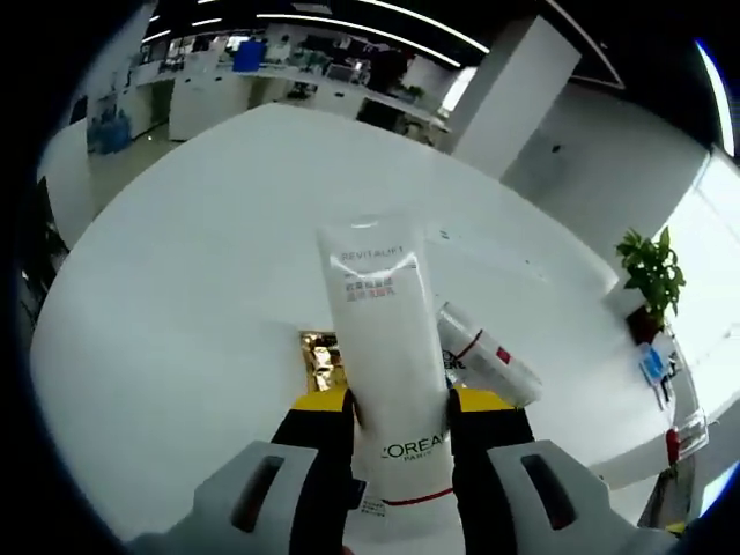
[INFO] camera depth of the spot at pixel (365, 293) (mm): 91
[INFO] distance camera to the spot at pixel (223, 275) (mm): 165
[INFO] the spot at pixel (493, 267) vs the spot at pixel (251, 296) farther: spot at pixel (493, 267)
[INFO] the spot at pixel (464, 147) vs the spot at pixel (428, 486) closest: spot at pixel (428, 486)
